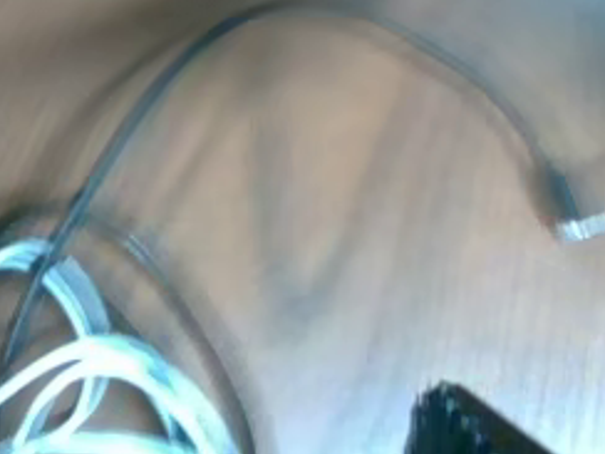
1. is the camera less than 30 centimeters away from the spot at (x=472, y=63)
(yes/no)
no
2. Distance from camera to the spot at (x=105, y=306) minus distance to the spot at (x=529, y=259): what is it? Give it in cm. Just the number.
-5.8
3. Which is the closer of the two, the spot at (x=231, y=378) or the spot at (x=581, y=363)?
spot at (x=231, y=378)
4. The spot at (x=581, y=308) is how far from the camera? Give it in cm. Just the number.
34.2
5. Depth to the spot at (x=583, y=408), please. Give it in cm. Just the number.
33.1
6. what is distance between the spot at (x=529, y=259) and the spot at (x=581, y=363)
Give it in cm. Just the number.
4.3
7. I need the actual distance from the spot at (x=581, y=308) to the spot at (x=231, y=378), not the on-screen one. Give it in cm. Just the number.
14.5
